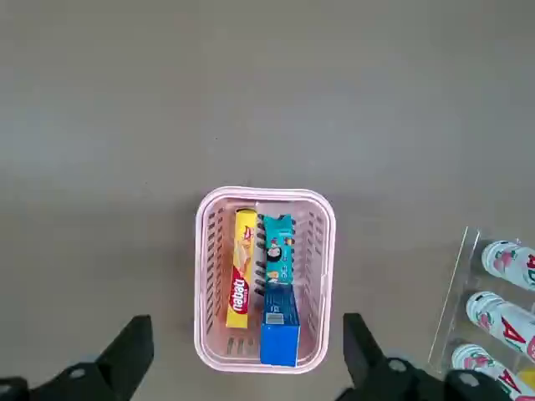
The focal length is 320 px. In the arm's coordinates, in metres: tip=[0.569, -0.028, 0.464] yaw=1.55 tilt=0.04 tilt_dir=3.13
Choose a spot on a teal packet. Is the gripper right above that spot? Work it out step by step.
Teal packet: at (277, 251)
Going straight down, the gripper lands at: (265, 211)
Offset right in the picture ≈ 0.020 m
Offset up in the picture ≈ -0.068 m
Picture right, in the arm's axes = (cos(yaw), sin(yaw)) = (cos(1.55), sin(1.55)) = (0.021, 1.000)
Picture up, in the arm's axes = (-sin(yaw), cos(yaw)) = (-1.000, 0.021)
Move = offset right × picture right + offset up × picture up = 0.020 × (0.021, 1.000) + (-0.068) × (-1.000, 0.021) = (0.068, 0.019) m
Goal = tip + move = (0.569, -0.028) + (0.068, 0.019) = (0.637, -0.009) m
Length of the move = √(0.068² + 0.019²) = 0.071 m
Lined up (within 0.02 m)? 0.071 ≥ 0.02, so no
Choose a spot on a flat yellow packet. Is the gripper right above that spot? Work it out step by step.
Flat yellow packet: at (242, 280)
Going straight down, the gripper lands at: (265, 211)
Offset right in the picture ≈ -0.037 m
Offset up in the picture ≈ -0.101 m
Picture right, in the arm's axes = (cos(yaw), sin(yaw)) = (cos(1.55), sin(1.55)) = (0.021, 1.000)
Picture up, in the arm's axes = (-sin(yaw), cos(yaw)) = (-1.000, 0.021)
Move = offset right × picture right + offset up × picture up = -0.037 × (0.021, 1.000) + (-0.101) × (-1.000, 0.021) = (0.100, -0.039) m
Goal = tip + move = (0.569, -0.028) + (0.100, -0.039) = (0.669, -0.067) m
Length of the move = √(0.100² + (-0.039)²) = 0.107 m
Lined up (within 0.02 m)? 0.107 ≥ 0.02, so no
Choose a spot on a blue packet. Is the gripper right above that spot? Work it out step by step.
Blue packet: at (280, 337)
Going straight down, the gripper lands at: (265, 211)
Offset right in the picture ≈ 0.021 m
Offset up in the picture ≈ -0.160 m
Picture right, in the arm's axes = (cos(yaw), sin(yaw)) = (cos(1.55), sin(1.55)) = (0.021, 1.000)
Picture up, in the arm's axes = (-sin(yaw), cos(yaw)) = (-1.000, 0.021)
Move = offset right × picture right + offset up × picture up = 0.021 × (0.021, 1.000) + (-0.160) × (-1.000, 0.021) = (0.160, 0.018) m
Goal = tip + move = (0.569, -0.028) + (0.160, 0.018) = (0.729, -0.010) m
Length of the move = √(0.160² + 0.018²) = 0.161 m
Lined up (within 0.02 m)? 0.161 ≥ 0.02, so no
